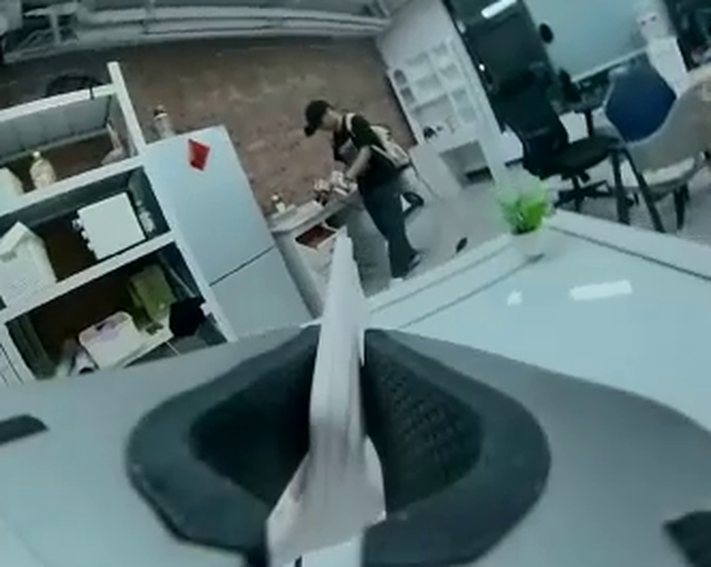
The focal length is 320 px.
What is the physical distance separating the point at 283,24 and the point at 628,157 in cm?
300.8

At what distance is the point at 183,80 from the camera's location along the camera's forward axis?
198.5 cm

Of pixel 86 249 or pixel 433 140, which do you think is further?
pixel 433 140

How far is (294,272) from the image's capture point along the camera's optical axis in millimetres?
2280

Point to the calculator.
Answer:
(335, 435)

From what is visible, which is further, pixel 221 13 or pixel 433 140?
pixel 433 140

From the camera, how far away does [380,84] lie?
3.581 m

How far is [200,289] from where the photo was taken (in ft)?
5.365

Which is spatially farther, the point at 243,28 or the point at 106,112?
the point at 243,28

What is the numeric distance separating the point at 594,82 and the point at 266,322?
4206mm

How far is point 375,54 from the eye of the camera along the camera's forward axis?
11.647ft

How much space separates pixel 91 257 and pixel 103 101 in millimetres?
921

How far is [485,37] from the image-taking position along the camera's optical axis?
3074mm

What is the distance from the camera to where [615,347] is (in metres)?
0.259

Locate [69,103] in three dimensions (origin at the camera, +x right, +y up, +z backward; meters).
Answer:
(-1.427, 0.760, -1.096)

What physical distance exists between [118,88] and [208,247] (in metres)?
0.970

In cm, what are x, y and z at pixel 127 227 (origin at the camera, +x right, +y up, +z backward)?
(-109.4, 20.3, -136.2)

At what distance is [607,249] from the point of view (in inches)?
14.42
